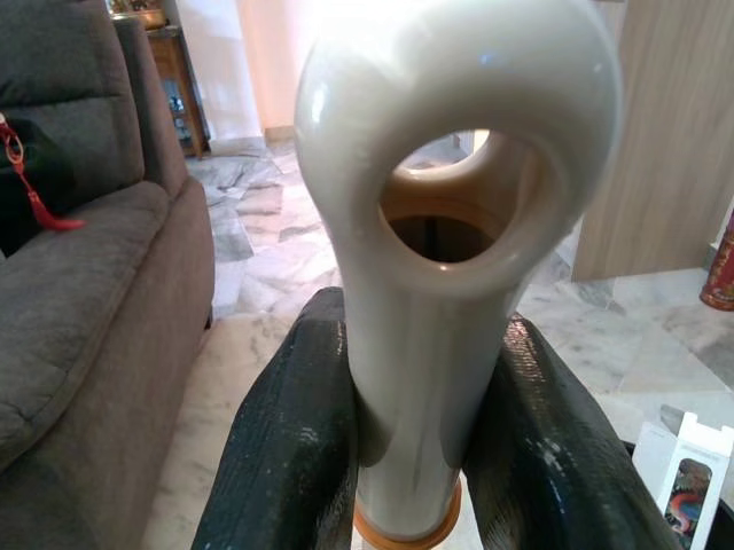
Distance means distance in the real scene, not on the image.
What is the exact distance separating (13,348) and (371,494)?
60.9cm

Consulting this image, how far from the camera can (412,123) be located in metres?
0.059

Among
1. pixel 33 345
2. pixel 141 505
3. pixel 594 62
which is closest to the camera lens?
pixel 594 62

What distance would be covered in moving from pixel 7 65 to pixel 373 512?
1071mm

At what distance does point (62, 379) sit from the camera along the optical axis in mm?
547

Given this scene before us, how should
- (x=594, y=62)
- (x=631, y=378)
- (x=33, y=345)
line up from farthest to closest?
(x=631, y=378) → (x=33, y=345) → (x=594, y=62)

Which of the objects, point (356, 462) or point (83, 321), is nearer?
point (356, 462)

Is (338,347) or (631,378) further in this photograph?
(631,378)

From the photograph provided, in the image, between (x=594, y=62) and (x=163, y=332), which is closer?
(x=594, y=62)

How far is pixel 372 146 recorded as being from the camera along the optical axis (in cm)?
6.0

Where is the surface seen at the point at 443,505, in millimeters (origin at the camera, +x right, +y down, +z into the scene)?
(13, 44, 89)

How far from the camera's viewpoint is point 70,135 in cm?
86.2

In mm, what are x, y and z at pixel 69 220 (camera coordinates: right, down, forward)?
(-534, -91, 817)

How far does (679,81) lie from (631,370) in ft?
2.348

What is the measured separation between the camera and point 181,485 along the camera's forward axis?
94.1 centimetres

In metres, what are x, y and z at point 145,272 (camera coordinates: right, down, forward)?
(-0.402, -0.001, 0.823)

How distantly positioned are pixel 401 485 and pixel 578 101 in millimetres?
64

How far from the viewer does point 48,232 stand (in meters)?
0.794

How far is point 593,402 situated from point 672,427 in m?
0.676

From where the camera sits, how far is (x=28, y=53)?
2.709ft

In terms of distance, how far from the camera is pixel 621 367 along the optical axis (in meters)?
1.142

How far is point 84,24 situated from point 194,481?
892 mm

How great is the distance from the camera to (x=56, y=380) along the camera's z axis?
0.540 metres
